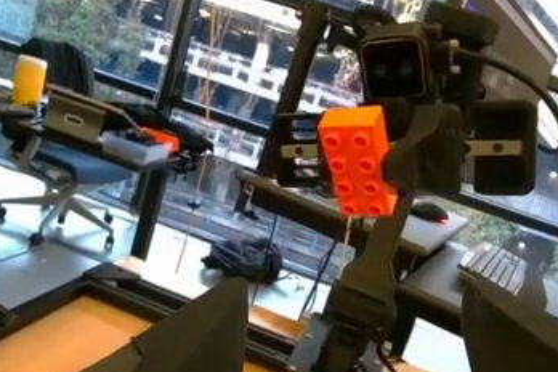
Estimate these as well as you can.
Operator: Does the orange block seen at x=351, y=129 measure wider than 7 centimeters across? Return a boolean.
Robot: False
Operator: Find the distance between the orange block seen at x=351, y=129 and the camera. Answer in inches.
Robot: 11.0 inches.
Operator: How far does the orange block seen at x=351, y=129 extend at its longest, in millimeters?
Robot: 63 millimeters.
